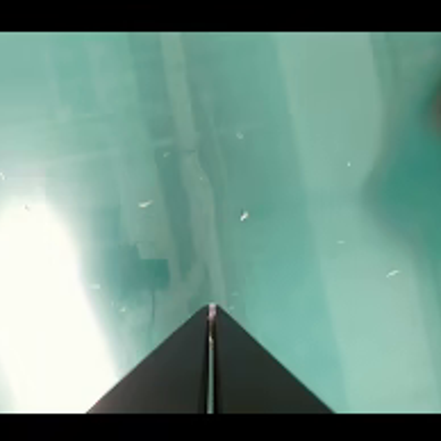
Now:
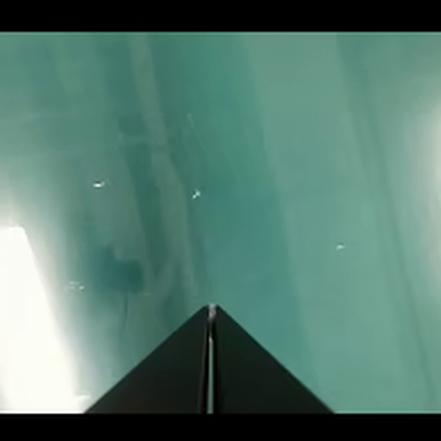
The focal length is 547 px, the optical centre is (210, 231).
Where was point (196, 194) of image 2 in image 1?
[226, 199]
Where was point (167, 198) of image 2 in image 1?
[195, 203]
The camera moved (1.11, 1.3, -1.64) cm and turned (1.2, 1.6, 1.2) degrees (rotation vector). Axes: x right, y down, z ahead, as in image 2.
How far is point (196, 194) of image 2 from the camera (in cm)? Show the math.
In image 1: (226, 199)
Lens distortion: small
Without the rotation = (226, 199) rotated by (-1.2, -1.6, -1.2) degrees = (210, 210)
Disparity in y = 210 - 194 = 16 px
Pixels from centre = 210 - 231 = -21 px
Depth = (focal length * move down - pixels from centre * move ahead) / disparity = (547 * 1.3 - (-21) * (-1.64)) / 16 = (711.1 - 34.44) / 16 = 676.66 / 16 = 42.3 cm
